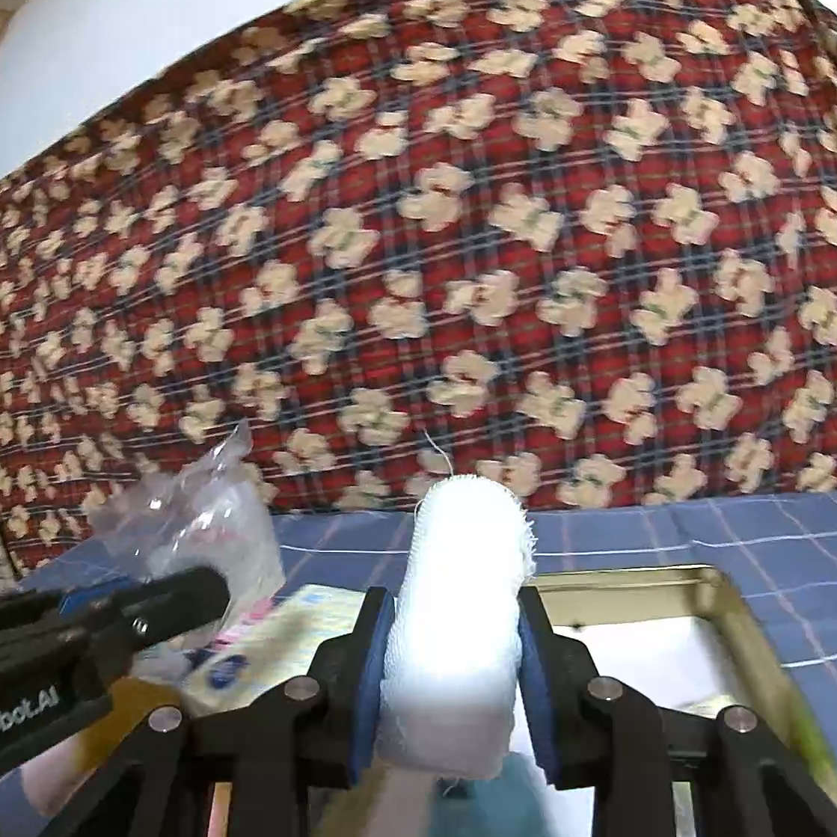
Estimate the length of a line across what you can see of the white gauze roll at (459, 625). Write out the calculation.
Physical span ≈ 2.9 cm
Opposite edges: (395, 617), (517, 633)
Span in pixels = √((517 − 395)² + (633 − 617)²) = 123 px
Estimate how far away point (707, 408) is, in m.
0.457
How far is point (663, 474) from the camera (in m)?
0.494
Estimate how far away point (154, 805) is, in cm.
4.4
